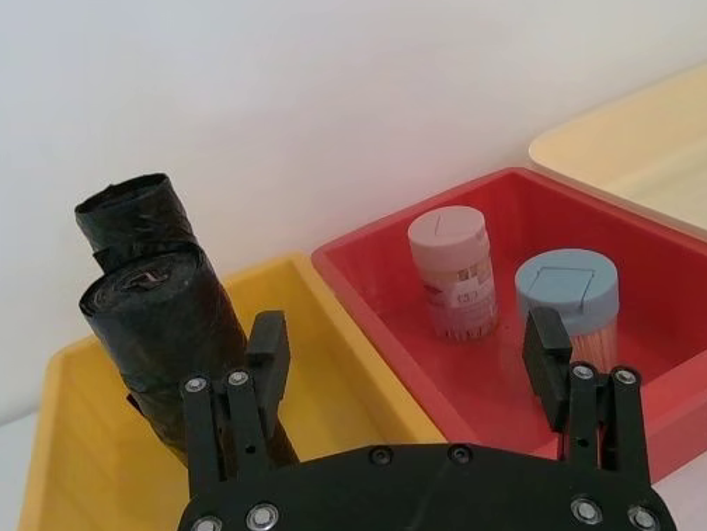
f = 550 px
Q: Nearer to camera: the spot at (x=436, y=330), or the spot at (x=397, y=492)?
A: Looks like the spot at (x=397, y=492).
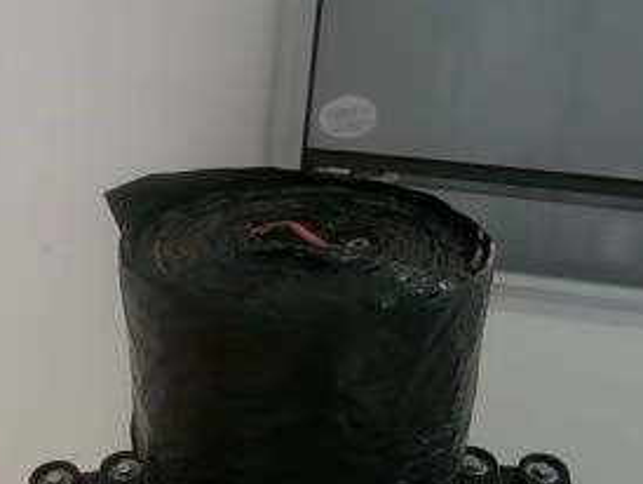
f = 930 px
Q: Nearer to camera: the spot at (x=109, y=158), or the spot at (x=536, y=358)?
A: Looks like the spot at (x=109, y=158).
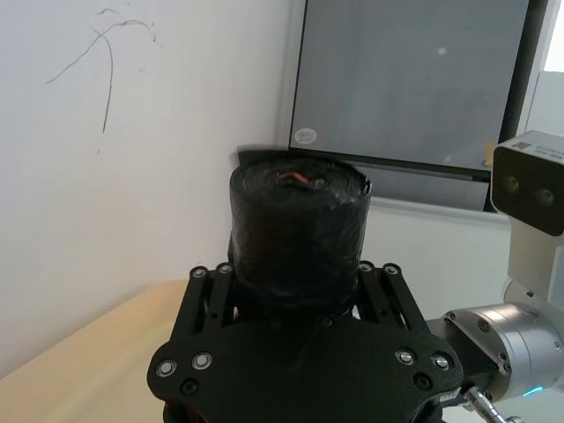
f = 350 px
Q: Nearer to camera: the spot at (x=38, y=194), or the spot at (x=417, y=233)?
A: Looks like the spot at (x=38, y=194).
